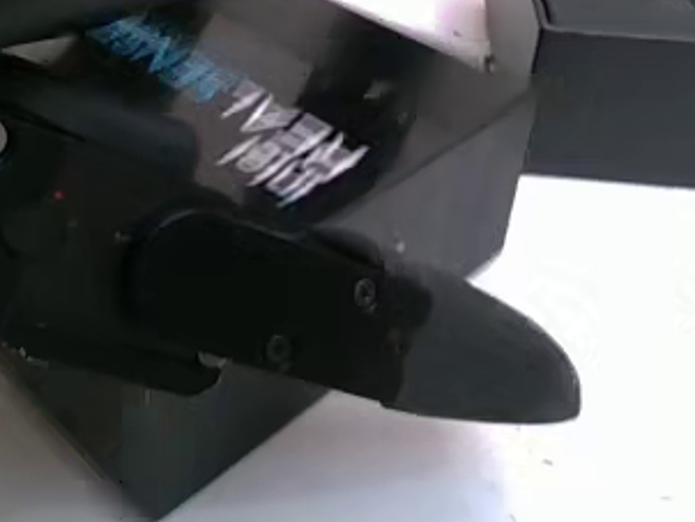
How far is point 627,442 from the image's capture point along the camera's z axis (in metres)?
0.158

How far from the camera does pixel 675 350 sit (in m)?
0.172

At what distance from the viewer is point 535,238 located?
187mm

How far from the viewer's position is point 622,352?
17.1cm

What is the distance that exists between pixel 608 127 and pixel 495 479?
0.078 metres

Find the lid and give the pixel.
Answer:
[353,157]

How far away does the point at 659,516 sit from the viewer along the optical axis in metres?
0.150

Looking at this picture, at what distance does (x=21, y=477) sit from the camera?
0.142 metres

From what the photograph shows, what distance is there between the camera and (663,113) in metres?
0.186

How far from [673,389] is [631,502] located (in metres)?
0.025

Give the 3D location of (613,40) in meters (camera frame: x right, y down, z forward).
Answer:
(0.049, -0.042, 0.172)

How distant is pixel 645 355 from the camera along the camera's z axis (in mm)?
171

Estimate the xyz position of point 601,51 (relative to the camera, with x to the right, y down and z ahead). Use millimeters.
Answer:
(48, -40, 174)
